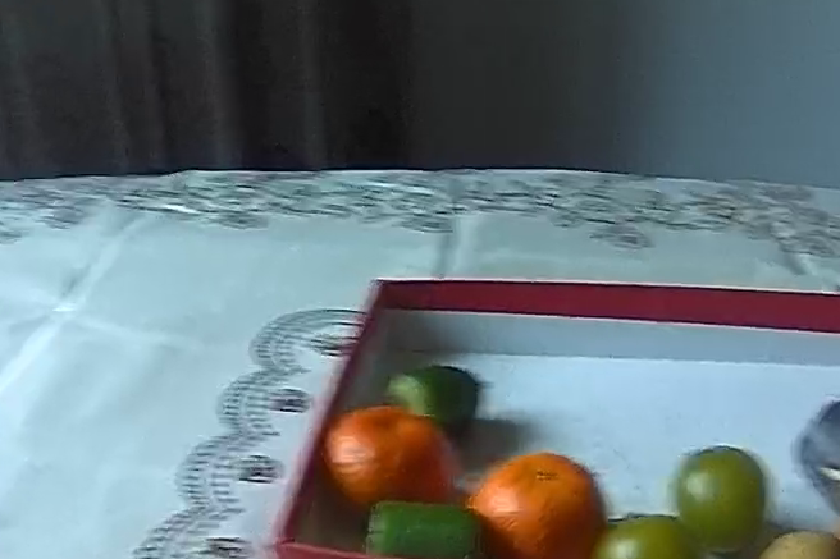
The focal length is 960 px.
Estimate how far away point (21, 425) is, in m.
0.396
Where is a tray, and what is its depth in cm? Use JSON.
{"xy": [621, 380], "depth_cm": 40.2}
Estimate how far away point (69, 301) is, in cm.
50.9
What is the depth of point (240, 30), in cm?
115.9
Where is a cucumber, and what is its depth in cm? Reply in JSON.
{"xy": [400, 525], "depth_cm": 28.0}
